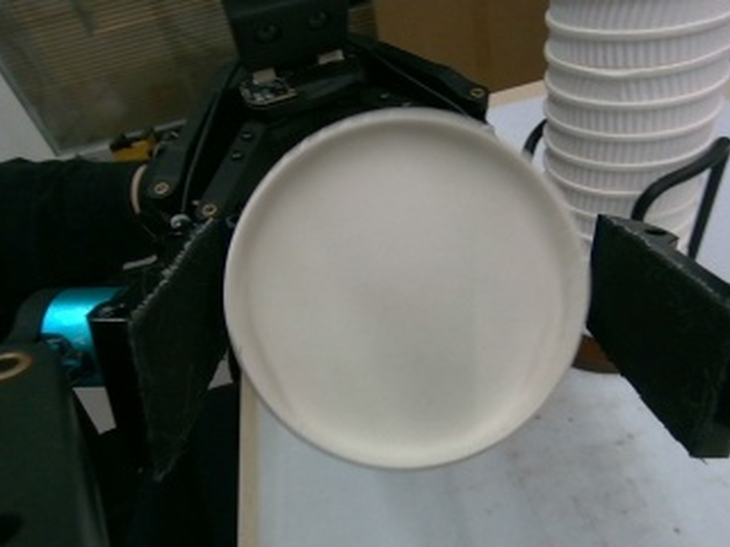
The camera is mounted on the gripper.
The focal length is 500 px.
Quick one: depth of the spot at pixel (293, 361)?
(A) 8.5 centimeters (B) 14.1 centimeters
A

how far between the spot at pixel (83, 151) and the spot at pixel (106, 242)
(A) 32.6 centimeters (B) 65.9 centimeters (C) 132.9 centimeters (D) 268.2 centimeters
D

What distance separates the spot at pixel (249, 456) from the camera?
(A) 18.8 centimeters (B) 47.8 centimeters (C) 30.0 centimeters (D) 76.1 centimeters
C

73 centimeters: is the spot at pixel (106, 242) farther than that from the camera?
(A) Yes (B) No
B

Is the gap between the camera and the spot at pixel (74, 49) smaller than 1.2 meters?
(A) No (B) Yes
A

